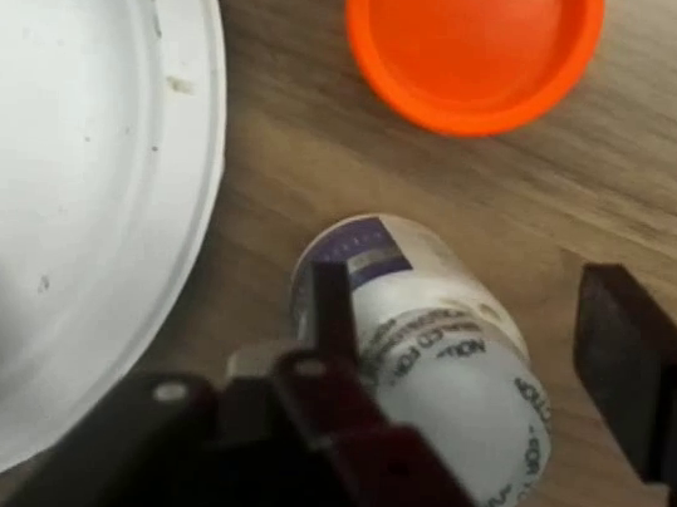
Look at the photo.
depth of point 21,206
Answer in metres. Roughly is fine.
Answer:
0.24 metres.
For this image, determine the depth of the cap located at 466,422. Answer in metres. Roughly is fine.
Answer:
0.17 metres.
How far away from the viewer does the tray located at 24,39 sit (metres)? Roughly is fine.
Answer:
0.22 metres.
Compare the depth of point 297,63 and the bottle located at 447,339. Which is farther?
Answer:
Point 297,63.
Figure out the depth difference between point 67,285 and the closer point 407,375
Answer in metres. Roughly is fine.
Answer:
0.07 metres.
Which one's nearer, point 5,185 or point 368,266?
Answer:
Point 368,266.
